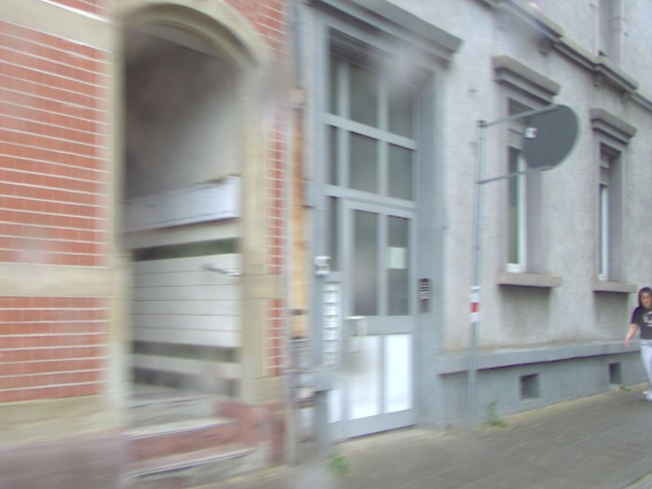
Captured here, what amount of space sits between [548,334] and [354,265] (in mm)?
3871

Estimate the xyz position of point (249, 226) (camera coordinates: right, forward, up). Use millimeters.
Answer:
(-615, 5336, 145)

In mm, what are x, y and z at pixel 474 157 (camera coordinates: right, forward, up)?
(1621, 8075, 928)

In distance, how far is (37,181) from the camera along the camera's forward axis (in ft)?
12.3

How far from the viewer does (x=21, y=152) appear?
372 centimetres

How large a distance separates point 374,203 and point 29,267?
12.7 feet

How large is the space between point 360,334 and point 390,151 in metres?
2.20

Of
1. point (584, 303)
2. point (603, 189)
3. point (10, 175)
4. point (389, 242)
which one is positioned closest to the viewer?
point (10, 175)

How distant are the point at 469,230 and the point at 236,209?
3.39m

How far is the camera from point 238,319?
5.42 m

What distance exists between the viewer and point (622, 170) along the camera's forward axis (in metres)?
12.1

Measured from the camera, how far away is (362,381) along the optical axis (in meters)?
6.57

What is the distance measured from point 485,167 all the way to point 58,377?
587cm

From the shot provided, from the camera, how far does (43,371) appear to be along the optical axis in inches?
146

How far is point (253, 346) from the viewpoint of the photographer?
519cm

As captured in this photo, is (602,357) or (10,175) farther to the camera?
(602,357)

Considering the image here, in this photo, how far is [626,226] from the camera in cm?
1197

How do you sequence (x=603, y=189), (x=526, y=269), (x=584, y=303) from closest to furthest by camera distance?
(x=526, y=269), (x=584, y=303), (x=603, y=189)

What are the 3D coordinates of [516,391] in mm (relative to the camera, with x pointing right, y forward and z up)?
(2231, 8451, -1711)

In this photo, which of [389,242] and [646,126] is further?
[646,126]

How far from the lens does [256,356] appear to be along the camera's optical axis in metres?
5.19

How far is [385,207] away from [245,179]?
6.60 feet

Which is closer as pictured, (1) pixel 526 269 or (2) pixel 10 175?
(2) pixel 10 175
